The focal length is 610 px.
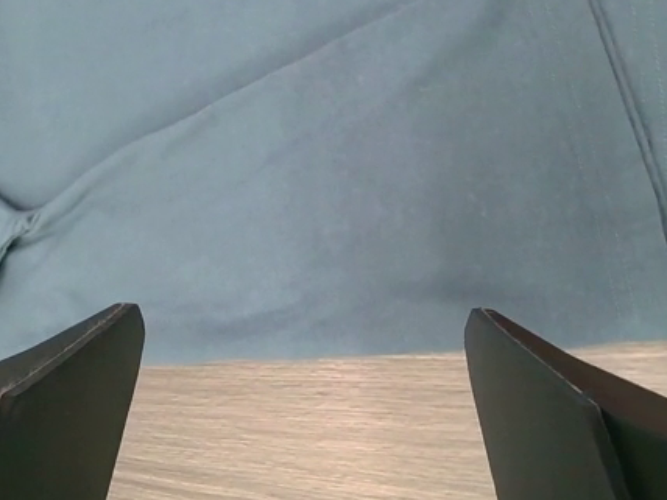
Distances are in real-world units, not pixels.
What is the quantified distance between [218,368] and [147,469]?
0.107 metres

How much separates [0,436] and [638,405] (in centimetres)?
8.7

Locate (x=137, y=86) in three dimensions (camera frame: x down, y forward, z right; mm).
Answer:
(-101, 370, -121)

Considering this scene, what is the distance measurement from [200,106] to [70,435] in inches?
10.63

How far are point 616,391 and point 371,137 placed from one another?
0.216m

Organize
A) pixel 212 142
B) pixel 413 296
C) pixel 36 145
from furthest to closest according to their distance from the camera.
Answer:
1. pixel 36 145
2. pixel 212 142
3. pixel 413 296

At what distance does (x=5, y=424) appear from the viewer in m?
0.082

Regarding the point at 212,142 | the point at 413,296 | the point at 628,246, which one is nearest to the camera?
the point at 628,246

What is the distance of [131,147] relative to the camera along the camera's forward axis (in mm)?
375

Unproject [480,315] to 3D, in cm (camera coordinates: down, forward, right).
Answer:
(1.5, 13.9, 3.3)

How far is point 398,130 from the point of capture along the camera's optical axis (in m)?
0.286

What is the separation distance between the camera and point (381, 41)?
0.284m

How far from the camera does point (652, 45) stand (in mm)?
230

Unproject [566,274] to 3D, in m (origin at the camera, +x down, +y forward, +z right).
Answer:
(0.010, 0.256, 0.096)

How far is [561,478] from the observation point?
94mm

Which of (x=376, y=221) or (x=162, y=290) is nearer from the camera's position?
(x=376, y=221)

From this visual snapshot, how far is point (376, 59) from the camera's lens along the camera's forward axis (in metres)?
0.287

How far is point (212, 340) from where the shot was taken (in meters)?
0.362

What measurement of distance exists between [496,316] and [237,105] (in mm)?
235

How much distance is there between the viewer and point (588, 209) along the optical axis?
0.814ft

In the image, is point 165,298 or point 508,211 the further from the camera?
point 165,298

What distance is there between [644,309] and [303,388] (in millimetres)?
174
